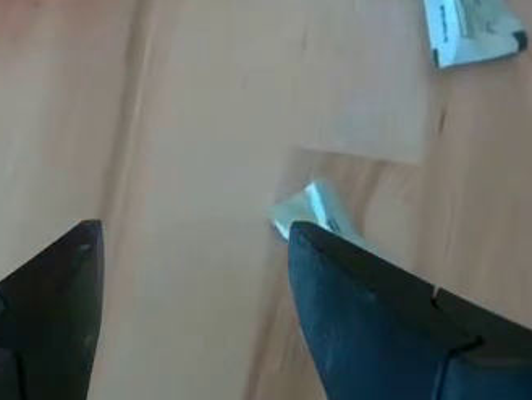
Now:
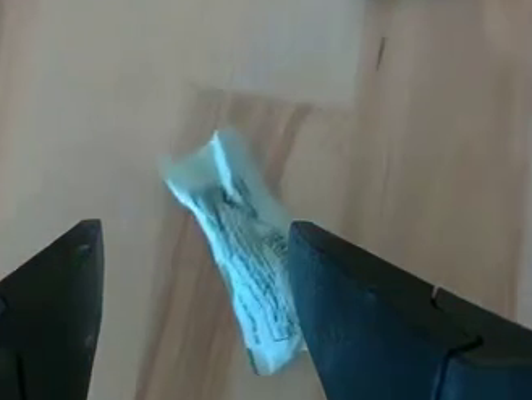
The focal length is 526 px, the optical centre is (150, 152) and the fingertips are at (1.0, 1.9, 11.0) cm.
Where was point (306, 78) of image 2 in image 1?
[381, 140]
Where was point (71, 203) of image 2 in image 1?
[193, 240]
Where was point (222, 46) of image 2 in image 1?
[313, 113]
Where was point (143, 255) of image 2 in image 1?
[252, 282]
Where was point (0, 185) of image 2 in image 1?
[136, 226]
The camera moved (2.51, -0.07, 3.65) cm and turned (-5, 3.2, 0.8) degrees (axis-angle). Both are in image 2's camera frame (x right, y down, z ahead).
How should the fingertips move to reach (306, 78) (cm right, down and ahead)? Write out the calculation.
In image 1: (381, 140)
Lens distortion: small
Corrected for the turn = (381, 140) rotated by (5, -3.2, -0.8) degrees = (348, 92)
Disparity in x = 348 - 306 = 42 px
Pixels from centre = 348 - 150 = 198 px
Depth = (focal length * move right - pixels from centre * move ahead) / disparity = (526 * 2.51 - 198 * 3.65) / 42 = (1320.26 - 722.7) / 42 = 597.56 / 42 = 14.2 cm
Right of the camera = (x - centre x) * depth / focal length = (306 - 150) * 14.2 / 526 = 4.2 cm
Down from the camera = (y - centre y) * depth / focal length = (78 - 152) * 14.2 / 526 = -2.0 cm
From the fingertips = (right, down, depth) - fingertips = (4.2, -2.0, 14.2) - (1.0, 1.9, 11.0) = (3.2, -3.9, 3.2) cm
Between the fingers? no
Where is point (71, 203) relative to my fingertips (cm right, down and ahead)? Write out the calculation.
In image 1: (193, 240)
Lens distortion: small
Corrected for the turn = (193, 240) rotated by (5, -3.2, -0.8) degrees = (164, 193)
Disparity in x = 164 - 71 = 93 px
Pixels from centre = 164 - 150 = 14 px
Depth = (focal length * move right - pixels from centre * move ahead) / disparity = (526 * 2.51 - 14 * 3.65) / 93 = (1320.26 - 51.1) / 93 = 1269.16 / 93 = 13.6 cm
Right of the camera = (x - centre x) * depth / focal length = (71 - 150) * 13.6 / 526 = -2.0 cm
Down from the camera = (y - centre y) * depth / focal length = (203 - 152) * 13.6 / 526 = 1.3 cm
From the fingertips = (right, down, depth) - fingertips = (-2.0, 1.3, 13.6) - (1.0, 1.9, 11.0) = (-3.0, -0.6, 2.6) cm
Between the fingers? no
